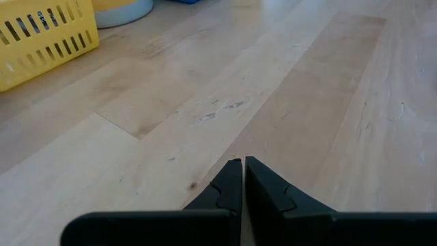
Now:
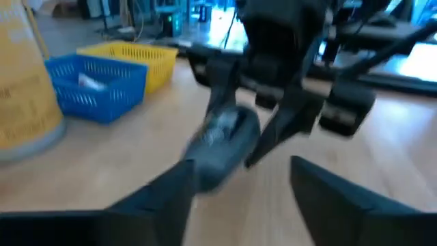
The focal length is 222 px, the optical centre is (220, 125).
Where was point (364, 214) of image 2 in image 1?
on the gripper
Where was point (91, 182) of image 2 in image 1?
[175, 44]
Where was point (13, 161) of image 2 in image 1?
[109, 25]
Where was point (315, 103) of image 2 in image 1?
moved
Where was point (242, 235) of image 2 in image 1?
[345, 103]
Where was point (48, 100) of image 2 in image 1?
out of view
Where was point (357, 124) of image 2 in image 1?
moved
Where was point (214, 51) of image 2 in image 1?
moved
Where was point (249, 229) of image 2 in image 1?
[355, 99]
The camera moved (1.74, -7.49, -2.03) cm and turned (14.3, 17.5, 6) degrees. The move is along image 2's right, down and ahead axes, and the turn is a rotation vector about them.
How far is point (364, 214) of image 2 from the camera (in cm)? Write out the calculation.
Match in image 1: it moves with the camera, so can't triangulate
Depth ≈ 5.8 cm
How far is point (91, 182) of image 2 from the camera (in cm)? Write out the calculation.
Match in image 1: (175, 44)
Lens distortion: small
Without the rotation = (175, 44) rotated by (-14.3, -17.5, -6) degrees = (96, 106)
Disparity in y = 106 − 182 = -76 px
Pixels from centre = 106 − 125 = -19 px
Depth = (focal length × move down − pixels from centre × move ahead) / disparity = (222 × (-7.49) − (-19) × (-2.03)) / (-76) = (-1662.78 − 38.57) / (-76) = -1701.35 / (-76) = 22.4 cm
